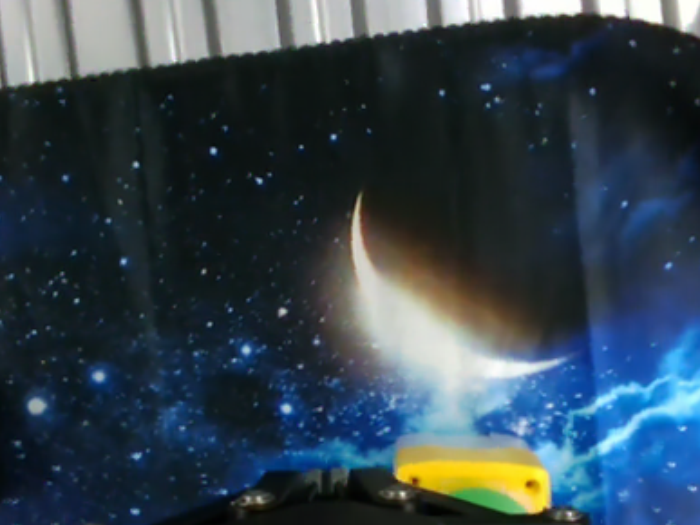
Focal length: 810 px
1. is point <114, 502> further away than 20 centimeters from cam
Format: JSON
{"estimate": true}
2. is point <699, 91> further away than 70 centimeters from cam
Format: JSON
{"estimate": false}
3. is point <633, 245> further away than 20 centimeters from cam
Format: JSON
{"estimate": true}
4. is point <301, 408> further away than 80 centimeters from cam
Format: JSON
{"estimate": false}
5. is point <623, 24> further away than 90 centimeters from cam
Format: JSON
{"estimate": false}
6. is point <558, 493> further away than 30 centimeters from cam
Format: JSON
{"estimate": true}
